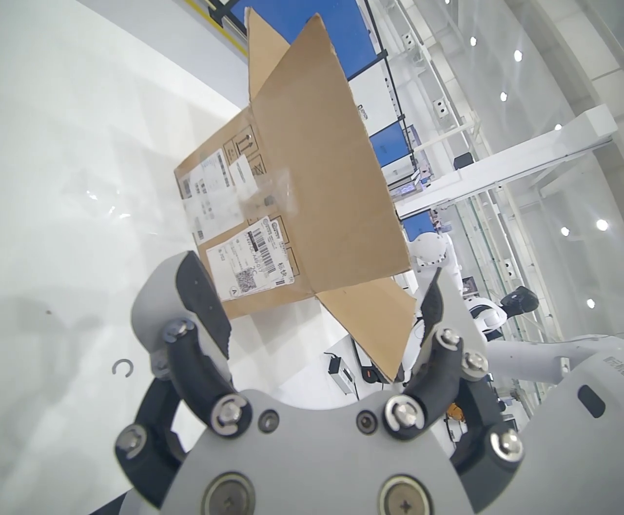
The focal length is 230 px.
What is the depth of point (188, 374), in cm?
6.7
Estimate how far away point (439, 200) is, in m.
5.736
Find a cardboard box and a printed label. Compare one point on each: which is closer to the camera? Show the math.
Cardboard box: at (289, 206), depth: about 25.4 cm
Printed label: at (250, 263), depth: about 28.8 cm
Comparison: 25.4 < 28.8
Answer: cardboard box
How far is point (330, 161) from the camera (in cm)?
22.6
